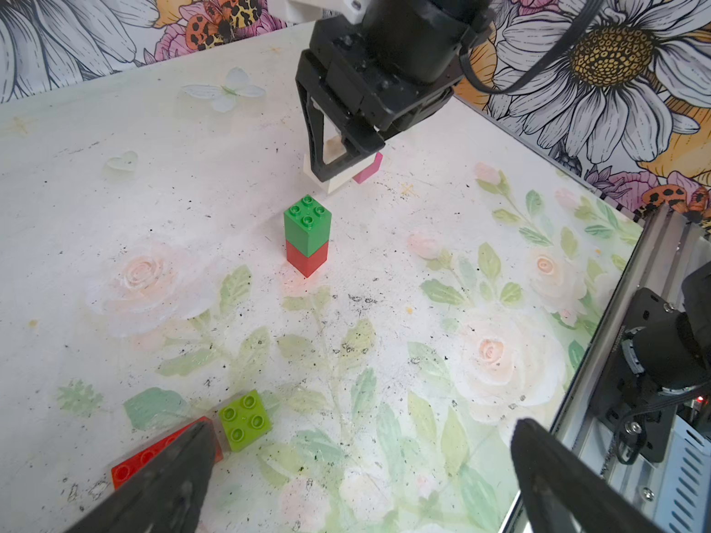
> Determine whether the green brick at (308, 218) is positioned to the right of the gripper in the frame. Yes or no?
no
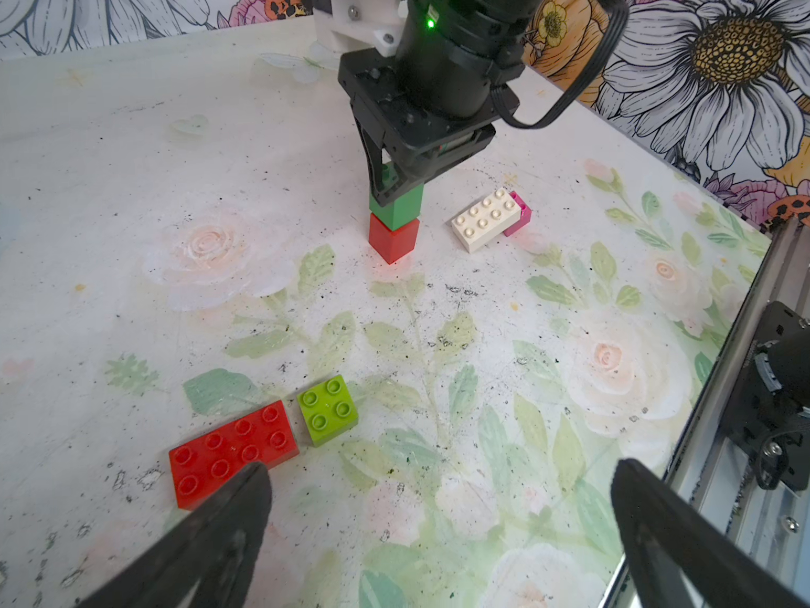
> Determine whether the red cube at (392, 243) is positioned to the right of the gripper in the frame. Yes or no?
no
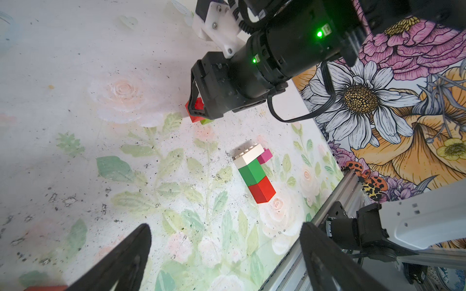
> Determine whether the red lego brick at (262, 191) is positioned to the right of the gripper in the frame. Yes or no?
yes
